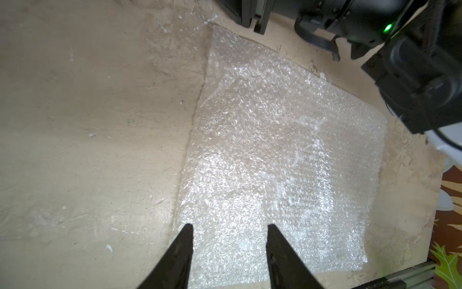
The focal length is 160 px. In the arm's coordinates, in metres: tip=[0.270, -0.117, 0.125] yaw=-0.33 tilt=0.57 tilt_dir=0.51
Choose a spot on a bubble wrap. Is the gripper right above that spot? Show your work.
Bubble wrap: at (286, 147)
Spot straight below the gripper: (194, 180)
Error right in the image: about 0.142 m
Error up in the image: about 0.033 m
Image right, in the arm's axes = (cos(yaw), sin(yaw)) = (cos(-0.33), sin(-0.33)) = (0.946, -0.324)
Image up, in the arm's axes = (-sin(yaw), cos(yaw)) = (0.324, 0.946)
Move = error right * image right + error up * image up = 0.142 * (0.946, -0.324) + 0.033 * (0.324, 0.946) = (0.145, -0.015) m
New position = tip + move = (0.270, -0.117) + (0.145, -0.015) = (0.415, -0.132) m
Distance to move = sqrt(0.145^2 + (-0.015)^2) = 0.146 m
Lined up (within 0.02 m)? 0.146 >= 0.02, so no
